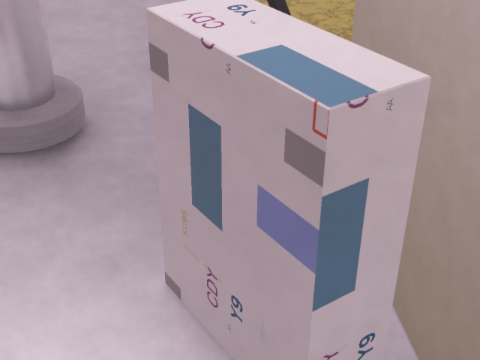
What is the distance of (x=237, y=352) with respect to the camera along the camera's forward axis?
1.357 ft

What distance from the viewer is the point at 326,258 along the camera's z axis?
1.022 ft

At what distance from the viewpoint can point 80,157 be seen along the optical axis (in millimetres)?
636

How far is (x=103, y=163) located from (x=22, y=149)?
0.081 metres

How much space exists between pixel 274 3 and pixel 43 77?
281 mm

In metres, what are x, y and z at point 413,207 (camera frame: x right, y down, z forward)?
(0.317, 0.050, 1.213)

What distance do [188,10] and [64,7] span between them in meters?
0.717

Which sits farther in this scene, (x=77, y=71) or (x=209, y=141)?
(x=77, y=71)

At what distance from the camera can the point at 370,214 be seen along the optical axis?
316 mm

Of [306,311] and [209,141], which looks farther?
[209,141]

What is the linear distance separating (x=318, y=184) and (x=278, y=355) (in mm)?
125

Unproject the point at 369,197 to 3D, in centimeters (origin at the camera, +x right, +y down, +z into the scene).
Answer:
(6.0, 0.8, 30.9)

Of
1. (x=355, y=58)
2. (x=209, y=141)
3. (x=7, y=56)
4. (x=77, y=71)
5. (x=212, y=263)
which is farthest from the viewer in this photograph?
(x=77, y=71)

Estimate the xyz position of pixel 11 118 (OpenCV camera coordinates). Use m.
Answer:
(-0.216, -0.058, 0.629)

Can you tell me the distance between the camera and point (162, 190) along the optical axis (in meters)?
0.436

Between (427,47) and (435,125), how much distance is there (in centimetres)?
13.2

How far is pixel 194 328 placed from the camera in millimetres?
445

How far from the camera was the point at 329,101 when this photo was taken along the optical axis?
0.893 feet

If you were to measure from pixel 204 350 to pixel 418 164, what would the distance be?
2.728 feet

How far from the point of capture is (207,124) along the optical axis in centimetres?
35.6

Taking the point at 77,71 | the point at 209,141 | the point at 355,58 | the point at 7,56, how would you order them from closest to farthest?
the point at 355,58 < the point at 209,141 < the point at 7,56 < the point at 77,71

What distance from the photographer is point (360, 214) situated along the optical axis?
1.021 ft

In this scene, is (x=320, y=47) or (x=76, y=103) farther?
(x=76, y=103)
